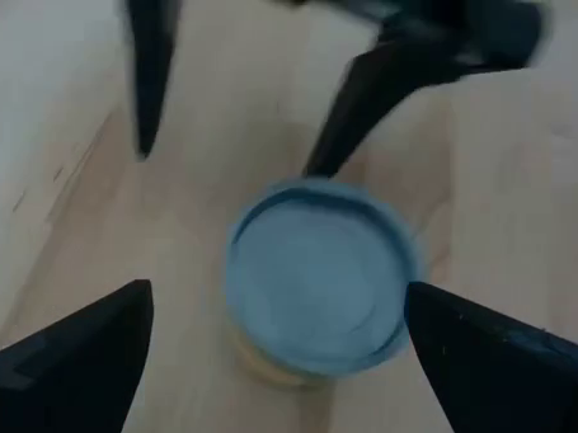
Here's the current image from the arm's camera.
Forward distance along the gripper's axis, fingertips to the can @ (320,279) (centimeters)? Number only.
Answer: 2.3
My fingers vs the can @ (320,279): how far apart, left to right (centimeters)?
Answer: right: 1.3
